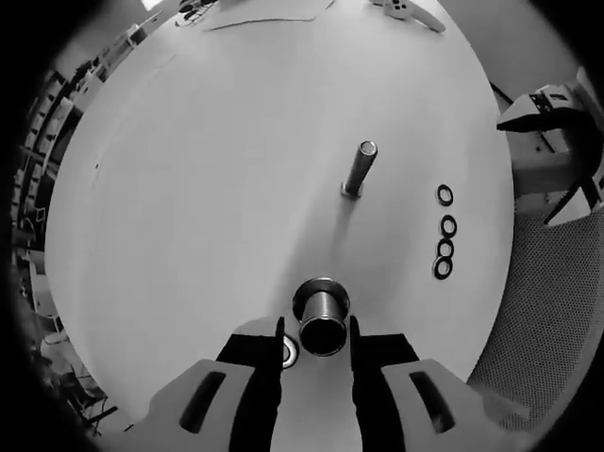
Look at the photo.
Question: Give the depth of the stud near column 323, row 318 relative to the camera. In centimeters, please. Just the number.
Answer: 7.2

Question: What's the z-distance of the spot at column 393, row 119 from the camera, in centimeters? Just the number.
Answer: 15.9

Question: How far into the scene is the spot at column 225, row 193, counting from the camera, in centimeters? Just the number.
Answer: 15.3

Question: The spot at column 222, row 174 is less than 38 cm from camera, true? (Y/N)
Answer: Y

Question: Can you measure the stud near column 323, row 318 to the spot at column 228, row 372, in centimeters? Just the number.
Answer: 4.3

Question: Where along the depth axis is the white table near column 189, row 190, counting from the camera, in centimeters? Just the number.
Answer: 15.5

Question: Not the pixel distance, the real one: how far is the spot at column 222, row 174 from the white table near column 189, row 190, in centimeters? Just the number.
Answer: 3.8

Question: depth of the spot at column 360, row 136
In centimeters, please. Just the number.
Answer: 15.7

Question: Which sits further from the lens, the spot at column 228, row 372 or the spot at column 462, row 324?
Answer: spot at column 462, row 324

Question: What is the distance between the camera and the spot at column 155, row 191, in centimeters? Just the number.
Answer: 15.7

